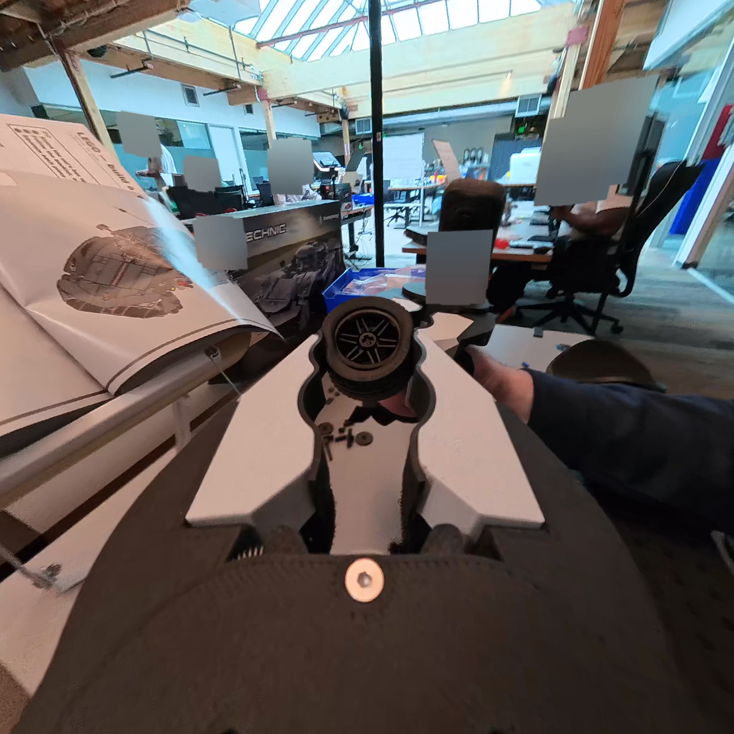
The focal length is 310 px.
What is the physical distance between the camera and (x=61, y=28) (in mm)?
4237

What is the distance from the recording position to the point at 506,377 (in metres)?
0.279

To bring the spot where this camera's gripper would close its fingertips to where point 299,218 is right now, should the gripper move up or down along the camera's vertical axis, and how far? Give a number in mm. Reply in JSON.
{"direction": "up", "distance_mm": 269}

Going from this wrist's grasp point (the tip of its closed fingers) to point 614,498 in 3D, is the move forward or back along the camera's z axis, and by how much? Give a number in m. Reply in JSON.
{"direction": "forward", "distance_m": 0.156}

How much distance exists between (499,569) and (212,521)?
54mm

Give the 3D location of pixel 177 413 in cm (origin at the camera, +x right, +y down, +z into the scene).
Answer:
(-19.4, 4.7, 31.5)

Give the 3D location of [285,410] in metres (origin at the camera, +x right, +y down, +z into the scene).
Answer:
(-0.023, 0.013, 0.089)

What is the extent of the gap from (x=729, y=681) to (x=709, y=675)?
1.1 centimetres

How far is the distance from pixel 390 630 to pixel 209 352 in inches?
11.07

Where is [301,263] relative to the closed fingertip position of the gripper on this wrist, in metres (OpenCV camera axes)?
(-0.133, -0.193, 0.470)

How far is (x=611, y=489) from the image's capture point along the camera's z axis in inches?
12.33

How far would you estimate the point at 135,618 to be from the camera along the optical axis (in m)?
0.048

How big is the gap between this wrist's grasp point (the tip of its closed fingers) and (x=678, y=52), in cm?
721.9

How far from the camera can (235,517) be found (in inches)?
2.44

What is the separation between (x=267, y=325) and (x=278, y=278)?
0.271 meters

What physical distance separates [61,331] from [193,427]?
275 millimetres

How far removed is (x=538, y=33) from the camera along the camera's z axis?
4638 millimetres

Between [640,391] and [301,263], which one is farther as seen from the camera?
[301,263]

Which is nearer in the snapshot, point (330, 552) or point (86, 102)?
point (330, 552)

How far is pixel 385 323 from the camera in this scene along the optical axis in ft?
0.439

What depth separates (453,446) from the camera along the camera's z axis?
0.077 meters

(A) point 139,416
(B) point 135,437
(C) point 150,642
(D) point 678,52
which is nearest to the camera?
(C) point 150,642

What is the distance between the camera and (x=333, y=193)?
2.983 m

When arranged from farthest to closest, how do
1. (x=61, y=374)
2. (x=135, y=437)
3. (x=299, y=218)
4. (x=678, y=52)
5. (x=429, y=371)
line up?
(x=678, y=52), (x=299, y=218), (x=135, y=437), (x=61, y=374), (x=429, y=371)

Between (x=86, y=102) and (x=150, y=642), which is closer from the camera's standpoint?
(x=150, y=642)

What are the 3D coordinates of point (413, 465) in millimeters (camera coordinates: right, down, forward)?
(11, 23, 73)

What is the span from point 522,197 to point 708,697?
19.056 ft
